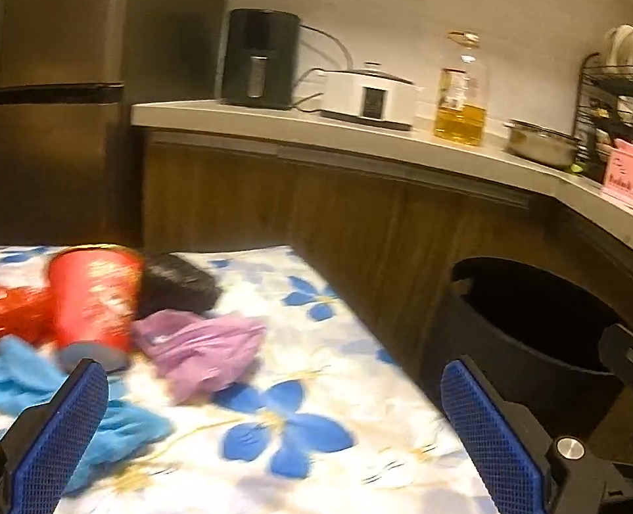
Range to the purple bag seen at 205,349? Answer in a sentence.
I'd estimate 265 mm.

Pick the farther one: the black bag seen at 179,286 or the flower-print table seen at 277,513. Answer in a sentence.
The black bag, it's more distant.

So how far away from us is the blue glove seen at 34,388 in this picture? Tell me briefly.
Depth: 203 mm.

Of the tall fridge seen at 34,20 and the bin seen at 527,329, which is a longer way from the camera? Answer in a sentence.
The tall fridge, it's more distant.

Which is farther out, the spot at 459,415 or the standing red cup seen at 93,296? Answer in a sentence.
It's the standing red cup seen at 93,296.

Which is farther from the spot the photo was taken from, the spot at 131,328 or the spot at 219,271? Tell me briefly.
the spot at 219,271

which one closer to camera, the spot at 0,386 or the spot at 355,147? Tell me briefly.
The spot at 0,386, by the look of it.

